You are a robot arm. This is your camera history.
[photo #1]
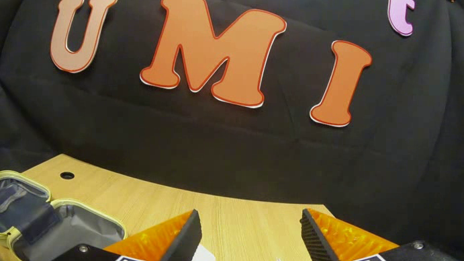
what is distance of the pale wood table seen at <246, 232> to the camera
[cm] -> 55.6
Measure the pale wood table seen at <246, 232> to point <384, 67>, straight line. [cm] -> 75.8
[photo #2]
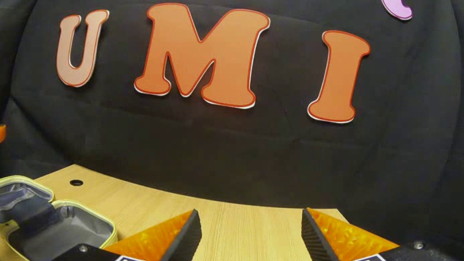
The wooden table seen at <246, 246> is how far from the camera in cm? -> 48.9
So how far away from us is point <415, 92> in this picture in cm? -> 53.4
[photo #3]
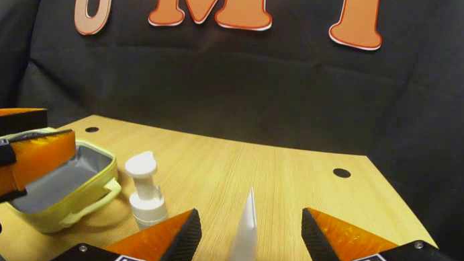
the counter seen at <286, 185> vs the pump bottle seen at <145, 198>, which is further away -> counter
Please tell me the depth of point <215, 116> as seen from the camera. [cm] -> 65.2
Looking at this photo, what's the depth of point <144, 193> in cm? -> 21.2
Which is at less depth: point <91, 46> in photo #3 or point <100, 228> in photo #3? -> point <100, 228> in photo #3
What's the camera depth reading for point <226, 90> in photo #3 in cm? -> 60.2
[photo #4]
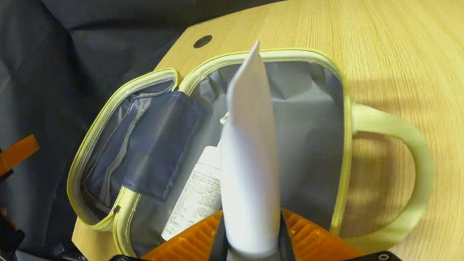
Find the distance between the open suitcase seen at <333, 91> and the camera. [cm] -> 20.9
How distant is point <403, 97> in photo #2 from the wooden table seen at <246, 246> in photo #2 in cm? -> 70.8
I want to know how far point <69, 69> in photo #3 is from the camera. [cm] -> 65.9
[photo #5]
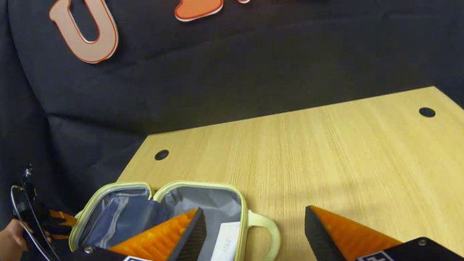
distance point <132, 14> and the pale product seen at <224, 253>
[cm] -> 61.6
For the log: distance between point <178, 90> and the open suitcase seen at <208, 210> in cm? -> 37.9
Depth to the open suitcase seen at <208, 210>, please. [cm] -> 42.7
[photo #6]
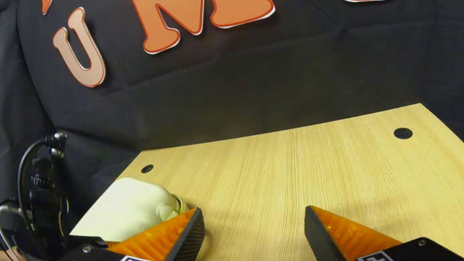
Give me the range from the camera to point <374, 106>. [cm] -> 53.3
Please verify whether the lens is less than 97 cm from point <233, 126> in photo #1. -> yes
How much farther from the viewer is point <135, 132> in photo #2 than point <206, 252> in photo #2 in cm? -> 18.5
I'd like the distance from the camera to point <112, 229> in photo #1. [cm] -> 37.5
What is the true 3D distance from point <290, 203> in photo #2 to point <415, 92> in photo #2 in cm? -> 62.5
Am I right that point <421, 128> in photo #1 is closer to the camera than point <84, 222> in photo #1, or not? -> no
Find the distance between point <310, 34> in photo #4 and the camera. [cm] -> 33.7
